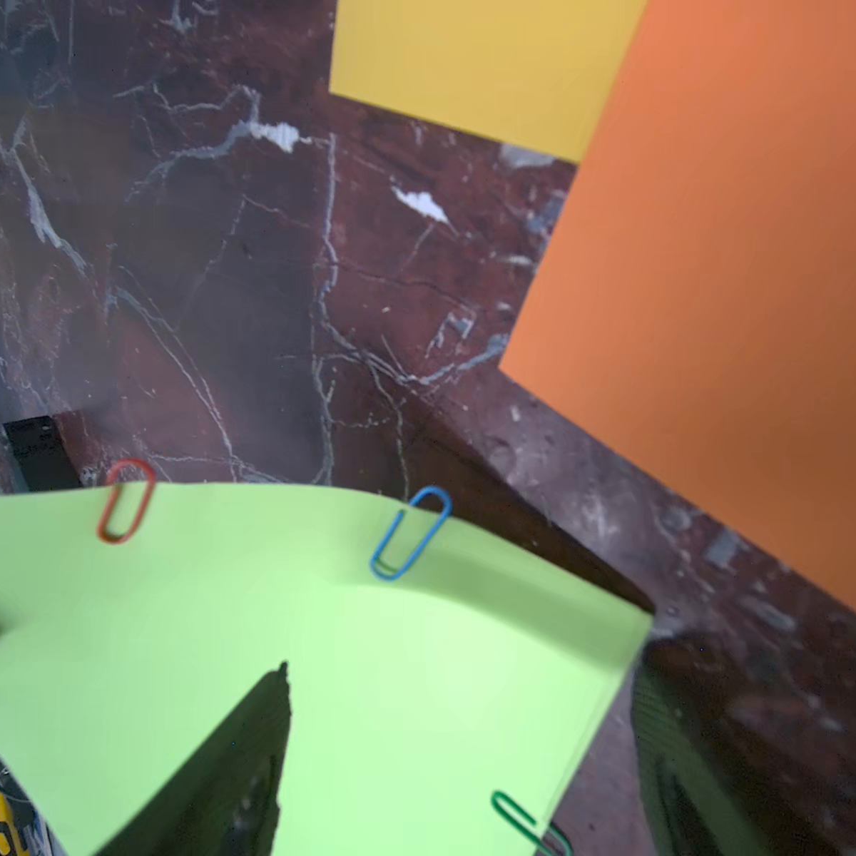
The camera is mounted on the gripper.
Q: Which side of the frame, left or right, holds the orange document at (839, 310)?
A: right
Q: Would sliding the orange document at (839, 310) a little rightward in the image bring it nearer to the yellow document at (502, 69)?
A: no
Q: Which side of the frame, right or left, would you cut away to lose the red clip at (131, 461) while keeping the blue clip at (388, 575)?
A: left
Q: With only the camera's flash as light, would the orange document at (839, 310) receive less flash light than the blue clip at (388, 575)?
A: no
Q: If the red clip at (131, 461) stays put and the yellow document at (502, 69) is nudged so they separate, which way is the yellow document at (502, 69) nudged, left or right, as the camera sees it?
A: right
